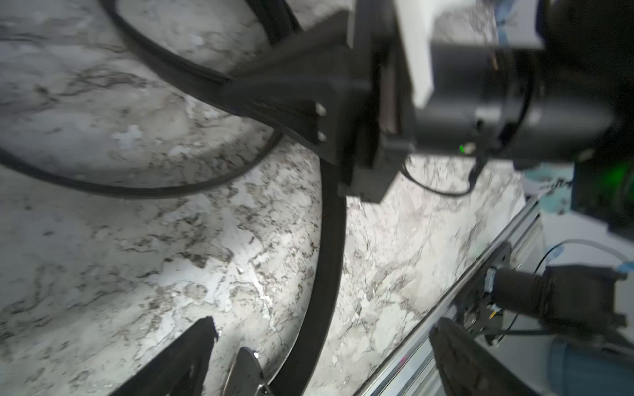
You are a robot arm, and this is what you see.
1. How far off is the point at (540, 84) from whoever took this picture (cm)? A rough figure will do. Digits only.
9
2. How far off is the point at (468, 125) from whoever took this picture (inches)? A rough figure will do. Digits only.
4
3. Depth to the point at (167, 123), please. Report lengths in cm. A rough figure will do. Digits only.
15
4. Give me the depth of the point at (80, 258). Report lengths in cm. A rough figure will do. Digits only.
13
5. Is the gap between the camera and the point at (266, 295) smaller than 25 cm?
yes
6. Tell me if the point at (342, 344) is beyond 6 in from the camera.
yes
